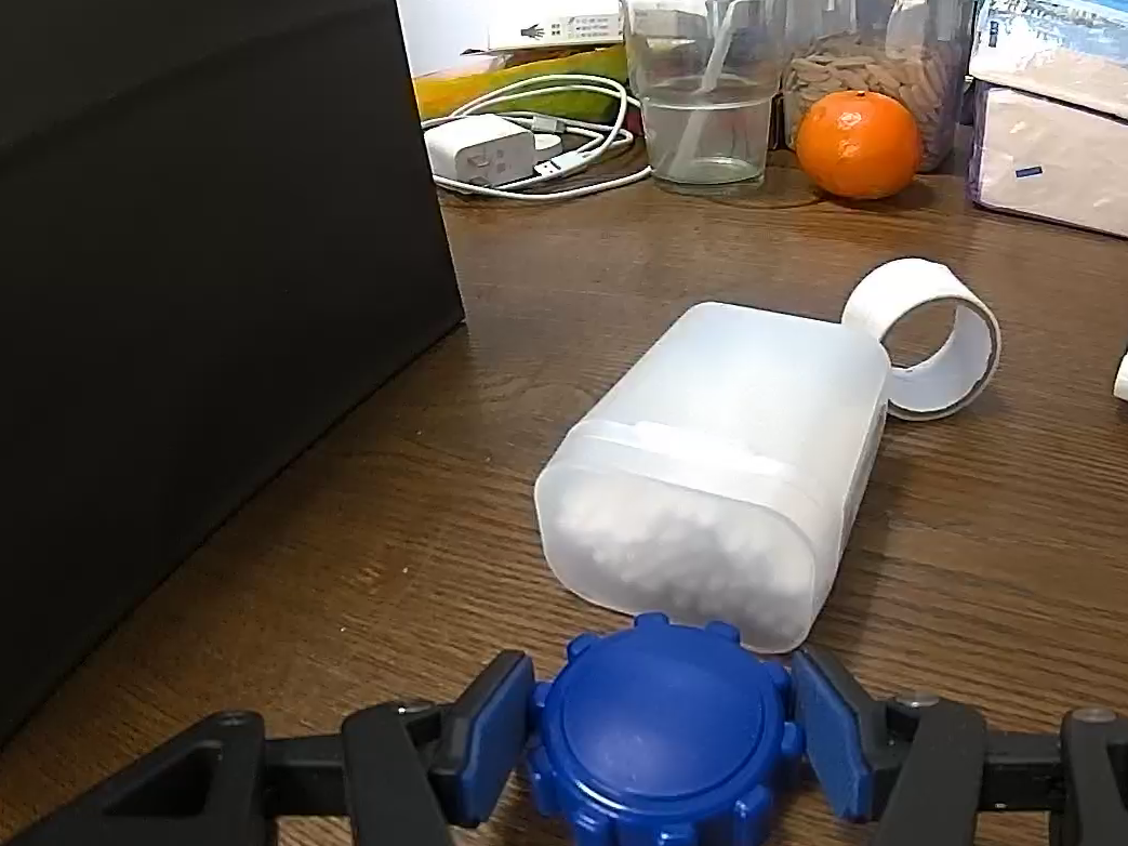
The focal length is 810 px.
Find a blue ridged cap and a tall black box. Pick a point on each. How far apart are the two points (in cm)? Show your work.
Blue ridged cap: at (667, 738), depth ≈ 13.2 cm
Tall black box: at (127, 225), depth ≈ 16.9 cm
Gap in the image plane ≈ 17.8 cm
Depth gap = 16.9 − 13.2 = 3.7 cm
Total distance = √(gap in the image plane² + depth gap²) = √(17.8² + 3.7²) = 18.2 cm
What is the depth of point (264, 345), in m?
0.22
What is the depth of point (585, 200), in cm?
41.1
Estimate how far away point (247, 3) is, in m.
0.18
